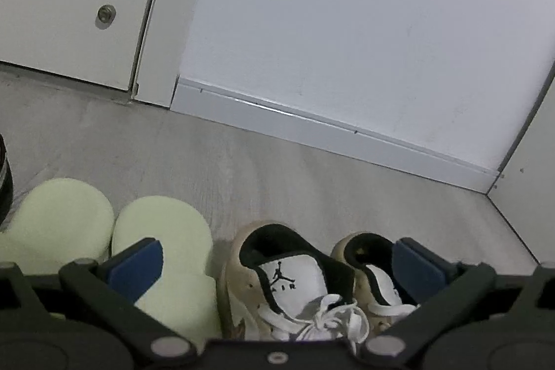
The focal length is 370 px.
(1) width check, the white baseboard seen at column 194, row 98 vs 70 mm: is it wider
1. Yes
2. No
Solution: 2
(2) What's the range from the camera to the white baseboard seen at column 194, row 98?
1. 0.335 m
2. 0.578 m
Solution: 2
